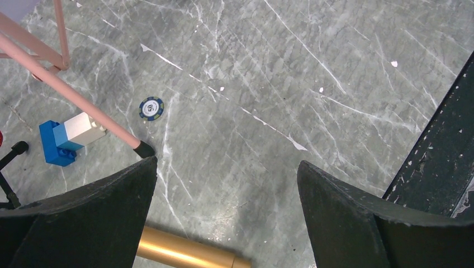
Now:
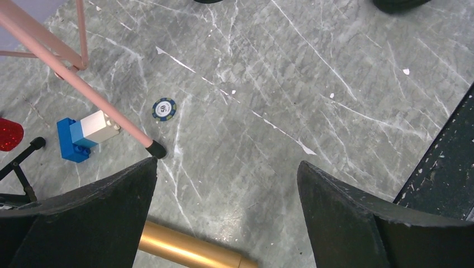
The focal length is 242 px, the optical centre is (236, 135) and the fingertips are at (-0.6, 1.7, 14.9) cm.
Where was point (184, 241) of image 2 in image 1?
[177, 243]
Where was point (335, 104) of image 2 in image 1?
[325, 98]
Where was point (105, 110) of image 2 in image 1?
[89, 111]
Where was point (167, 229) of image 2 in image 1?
[159, 231]
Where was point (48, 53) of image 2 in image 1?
[23, 54]
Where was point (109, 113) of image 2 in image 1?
[93, 114]
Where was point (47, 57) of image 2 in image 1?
[22, 58]
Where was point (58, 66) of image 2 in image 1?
[36, 67]
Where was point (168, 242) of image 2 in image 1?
[160, 244]
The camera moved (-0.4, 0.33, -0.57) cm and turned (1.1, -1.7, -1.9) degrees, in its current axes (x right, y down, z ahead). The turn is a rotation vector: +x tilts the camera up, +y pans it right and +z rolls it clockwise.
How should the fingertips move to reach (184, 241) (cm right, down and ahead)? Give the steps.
Match in image 1: (177, 243)
Lens distortion: small
Without the rotation = (177, 243) rotated by (-1.1, 1.7, 1.9) degrees = (180, 246)
Disparity in y = 246 − 241 = 5 px, too small to triangulate
Estimated depth ≈ 28.8 cm
Right of the camera = (x − centre x) × depth ÷ focal length = (184 − 236) × 28.8 ÷ 242 = -6.2 cm
Down from the camera = (y − centre y) × depth ÷ focal length = (241 − 135) × 28.8 ÷ 242 = 12.6 cm
Offset = (right, down, depth) − fingertips = (-6.2, 12.6, 28.8) − (-0.6, 1.7, 14.9) = (-5.6, 10.9, 13.9) cm
Is that point where the fingertips would close? no
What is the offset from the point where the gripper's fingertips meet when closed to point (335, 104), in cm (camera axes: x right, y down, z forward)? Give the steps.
Match in image 1: (325, 98)
Lens distortion: small
Without the rotation = (325, 98) rotated by (-1.1, 1.7, 1.9) degrees = (334, 105)
Disparity in x = 334 − 335 = -1 px, too small to triangulate
Estimated depth ≈ 33.5 cm
Right of the camera = (x − centre x) × depth ÷ focal length = (335 − 236) × 33.5 ÷ 242 = 13.7 cm
Down from the camera = (y − centre y) × depth ÷ focal length = (104 − 135) × 33.5 ÷ 242 = -4.3 cm
Offset = (right, down, depth) − fingertips = (13.7, -4.3, 33.5) − (-0.6, 1.7, 14.9) = (14.3, -6.0, 18.6) cm
Is that point where the fingertips would close? no
